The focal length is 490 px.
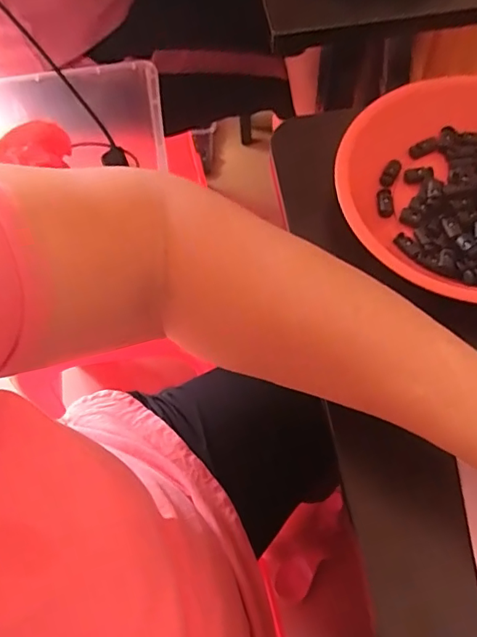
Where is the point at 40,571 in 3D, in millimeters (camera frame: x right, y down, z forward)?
(-74, 97, 168)

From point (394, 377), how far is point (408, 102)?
258 millimetres

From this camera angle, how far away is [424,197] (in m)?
0.376

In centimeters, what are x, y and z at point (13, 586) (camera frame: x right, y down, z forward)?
(-8.0, 9.7, 15.9)

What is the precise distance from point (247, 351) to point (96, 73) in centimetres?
59.9

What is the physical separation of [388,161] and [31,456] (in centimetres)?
33.1

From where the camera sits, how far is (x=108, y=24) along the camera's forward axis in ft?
2.527

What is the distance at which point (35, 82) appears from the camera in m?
0.744

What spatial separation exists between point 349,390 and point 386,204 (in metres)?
0.173

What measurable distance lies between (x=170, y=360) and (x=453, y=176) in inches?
18.10

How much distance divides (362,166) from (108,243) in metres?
0.221

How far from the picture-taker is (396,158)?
0.407 m

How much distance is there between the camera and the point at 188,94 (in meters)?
0.892

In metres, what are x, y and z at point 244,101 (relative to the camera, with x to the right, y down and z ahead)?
(0.017, -0.324, 0.934)

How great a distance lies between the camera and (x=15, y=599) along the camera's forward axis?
6.18 inches

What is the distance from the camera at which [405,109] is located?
1.350ft

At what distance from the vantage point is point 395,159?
1.337 feet

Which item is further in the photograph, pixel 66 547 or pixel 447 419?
pixel 447 419

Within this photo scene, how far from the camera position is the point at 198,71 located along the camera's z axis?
0.864 metres
